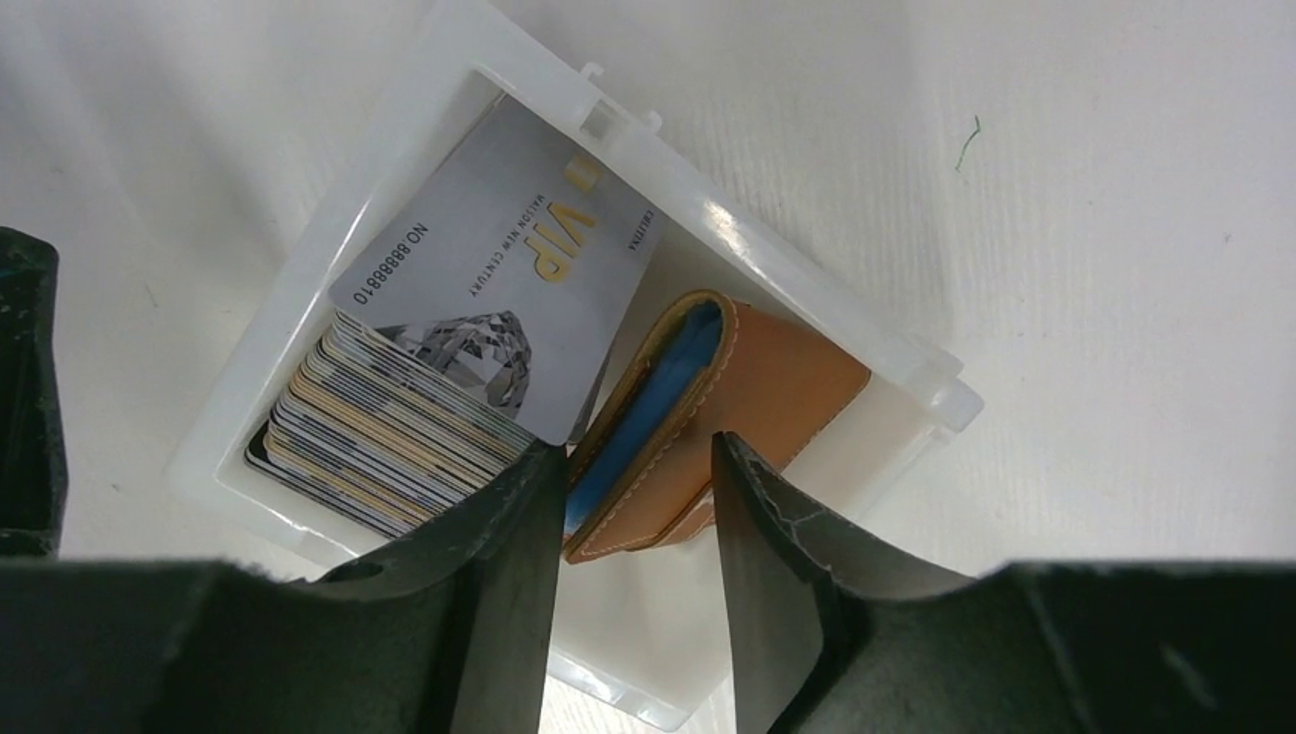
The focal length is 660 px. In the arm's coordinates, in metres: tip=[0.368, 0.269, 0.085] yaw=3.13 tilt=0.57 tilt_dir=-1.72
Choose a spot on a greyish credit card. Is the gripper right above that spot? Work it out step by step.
Greyish credit card: pixel (430, 286)
Spot straight below the gripper: (637, 443)
Gap right in the image ≈ -0.042 m
Gap up in the image ≈ 0.037 m
Image right, in the arm's axes = (cos(yaw), sin(yaw)) = (cos(3.13), sin(3.13)) = (-1.000, 0.012)
Image up, in the arm's axes = (-sin(yaw), cos(yaw)) = (-0.012, -1.000)
Move = gap right * image right + gap up * image up = -0.042 * (-1.000, 0.012) + 0.037 * (-0.012, -1.000) = (0.042, -0.038) m
New position = tip + move = (0.368, 0.269) + (0.042, -0.038) = (0.410, 0.231) m
Distance to move = sqrt(0.042^2 + (-0.038)^2) = 0.057 m
Lined up (within 0.02 m)? 0.057 >= 0.02, so no
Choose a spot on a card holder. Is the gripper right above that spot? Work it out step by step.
Card holder: pixel (694, 366)
Spot straight below the gripper: (637, 443)
Gap right in the image ≈ 0.013 m
Gap up in the image ≈ 0.017 m
Image right, in the arm's axes = (cos(yaw), sin(yaw)) = (cos(3.13), sin(3.13)) = (-1.000, 0.012)
Image up, in the arm's axes = (-sin(yaw), cos(yaw)) = (-0.012, -1.000)
Move = gap right * image right + gap up * image up = 0.013 * (-1.000, 0.012) + 0.017 * (-0.012, -1.000) = (-0.013, -0.017) m
New position = tip + move = (0.368, 0.269) + (-0.013, -0.017) = (0.355, 0.252) m
Distance to move = sqrt((-0.013)^2 + (-0.017)^2) = 0.021 m
Lined up (within 0.02 m)? 0.021 >= 0.02, so no
